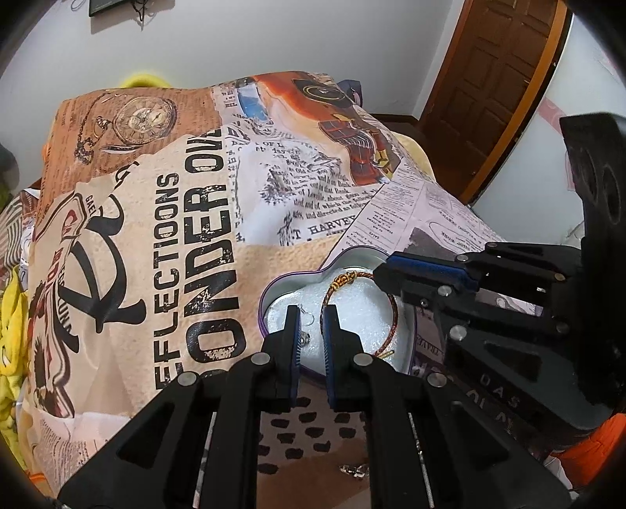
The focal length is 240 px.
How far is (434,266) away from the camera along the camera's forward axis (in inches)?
4.85

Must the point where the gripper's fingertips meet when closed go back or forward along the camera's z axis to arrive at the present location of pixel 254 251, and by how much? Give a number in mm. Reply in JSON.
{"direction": "forward", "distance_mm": 43}

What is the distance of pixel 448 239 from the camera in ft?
0.738

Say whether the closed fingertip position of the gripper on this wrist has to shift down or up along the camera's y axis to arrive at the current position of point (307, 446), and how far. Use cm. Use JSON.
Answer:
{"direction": "down", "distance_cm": 8.3}

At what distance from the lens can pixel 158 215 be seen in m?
0.179

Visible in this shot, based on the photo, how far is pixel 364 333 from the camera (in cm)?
14.5

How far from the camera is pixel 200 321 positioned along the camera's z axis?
13.8 cm

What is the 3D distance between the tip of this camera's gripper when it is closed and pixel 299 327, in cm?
2.7

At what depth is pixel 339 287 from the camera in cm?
16.1

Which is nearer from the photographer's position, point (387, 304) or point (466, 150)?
point (387, 304)

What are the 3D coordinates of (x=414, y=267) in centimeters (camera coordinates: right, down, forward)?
(5.8, 0.8, 13.0)

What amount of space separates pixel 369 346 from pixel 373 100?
1.876 meters

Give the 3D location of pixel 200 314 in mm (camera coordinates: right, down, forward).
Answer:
(-73, 41, 140)

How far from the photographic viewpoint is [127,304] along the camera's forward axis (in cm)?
13.5

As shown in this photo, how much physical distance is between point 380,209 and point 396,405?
0.210 metres

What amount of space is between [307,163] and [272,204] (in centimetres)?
9.3

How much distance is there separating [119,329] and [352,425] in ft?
0.552

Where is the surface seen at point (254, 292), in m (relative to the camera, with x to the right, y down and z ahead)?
(-0.042, 0.028, 0.167)

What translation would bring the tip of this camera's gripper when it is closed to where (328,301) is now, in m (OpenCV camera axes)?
(0.010, -0.003, 0.024)

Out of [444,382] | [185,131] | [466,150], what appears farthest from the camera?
[466,150]

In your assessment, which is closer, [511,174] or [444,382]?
[444,382]

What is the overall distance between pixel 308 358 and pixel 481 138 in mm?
1926

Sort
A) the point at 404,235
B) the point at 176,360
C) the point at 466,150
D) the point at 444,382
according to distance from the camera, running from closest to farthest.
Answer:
the point at 444,382 < the point at 176,360 < the point at 404,235 < the point at 466,150

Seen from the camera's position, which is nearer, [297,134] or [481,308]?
[481,308]

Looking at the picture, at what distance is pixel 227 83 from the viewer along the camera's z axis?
1.811 feet

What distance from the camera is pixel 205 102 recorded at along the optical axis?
1.448 ft

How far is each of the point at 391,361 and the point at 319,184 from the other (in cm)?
17.8
